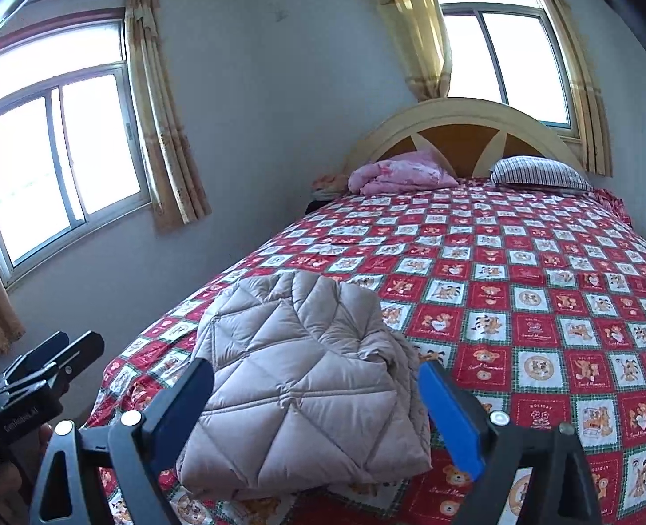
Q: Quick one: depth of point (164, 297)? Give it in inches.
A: 53.9 inches
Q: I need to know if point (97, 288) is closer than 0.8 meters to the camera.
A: No
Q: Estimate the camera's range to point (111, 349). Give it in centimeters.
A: 106.2 centimeters
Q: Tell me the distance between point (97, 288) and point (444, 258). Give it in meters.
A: 1.508 meters
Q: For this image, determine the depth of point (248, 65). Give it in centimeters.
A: 178.0 centimeters
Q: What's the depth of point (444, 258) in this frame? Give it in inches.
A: 24.5 inches
